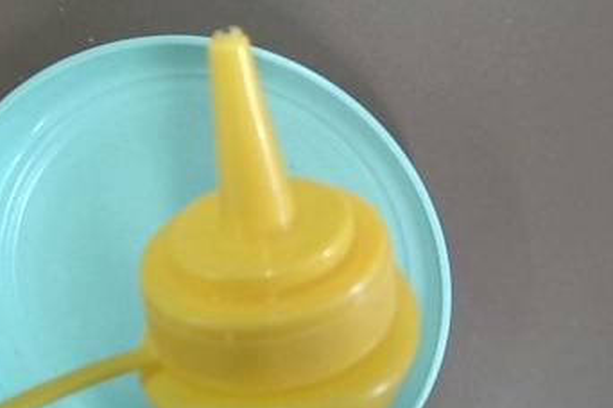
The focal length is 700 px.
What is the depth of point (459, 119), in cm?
27.7
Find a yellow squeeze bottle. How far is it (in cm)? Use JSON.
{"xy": [280, 339], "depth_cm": 9.5}
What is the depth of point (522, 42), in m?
0.271
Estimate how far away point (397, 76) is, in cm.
27.3
